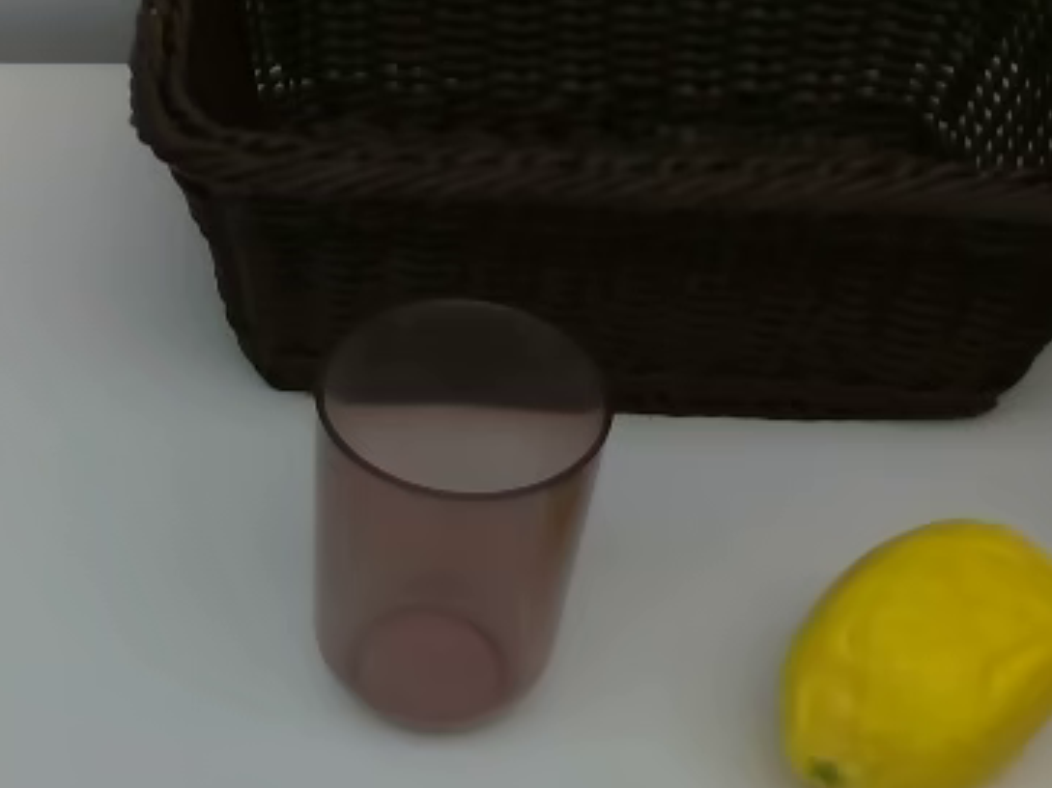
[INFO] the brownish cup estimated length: 11 cm.
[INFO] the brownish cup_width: 6 cm.
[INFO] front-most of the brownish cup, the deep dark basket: The brownish cup.
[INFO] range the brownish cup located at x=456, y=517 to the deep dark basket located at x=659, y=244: 13 cm.
